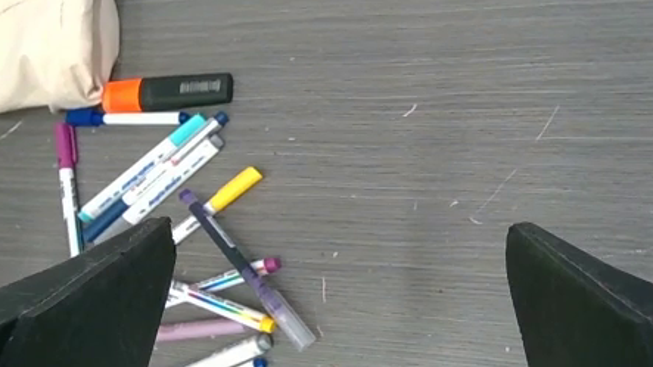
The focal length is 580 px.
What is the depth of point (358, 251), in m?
0.390
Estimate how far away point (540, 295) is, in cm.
12.3
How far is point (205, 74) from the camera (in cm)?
45.7
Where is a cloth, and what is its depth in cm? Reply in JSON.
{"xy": [2, 14], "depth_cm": 47.4}
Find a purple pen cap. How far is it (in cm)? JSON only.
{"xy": [67, 149], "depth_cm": 46.2}
